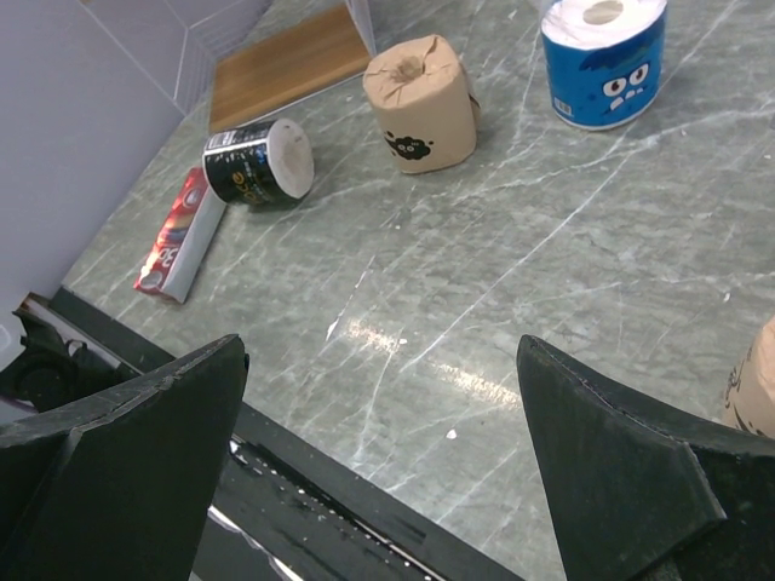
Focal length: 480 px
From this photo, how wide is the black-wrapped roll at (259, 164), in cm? Just about 13.4 centimetres.
